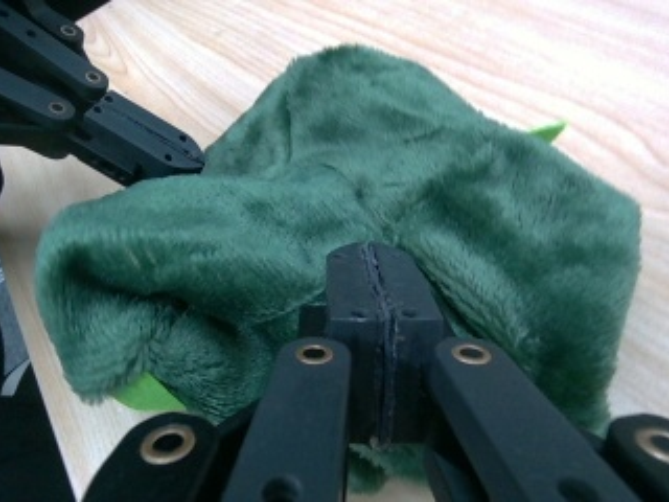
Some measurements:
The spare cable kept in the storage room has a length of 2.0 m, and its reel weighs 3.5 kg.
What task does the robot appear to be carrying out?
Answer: It seems to be handling a piece of soft fabric with its grippers.
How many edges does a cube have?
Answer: 12 edges
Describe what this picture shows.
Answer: Two black robotic grippers are at a crumpled, fuzzy dark green cloth item with bright green bits at its edges, lying on a light wood-grain surface.
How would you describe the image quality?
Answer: Slightly soft and grainy, with bright lighting
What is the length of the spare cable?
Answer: The spare cable is 2.0 m long.
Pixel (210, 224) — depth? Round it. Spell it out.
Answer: Eleven centimetres.
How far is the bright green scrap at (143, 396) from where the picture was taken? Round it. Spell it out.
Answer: Eleven centimetres.
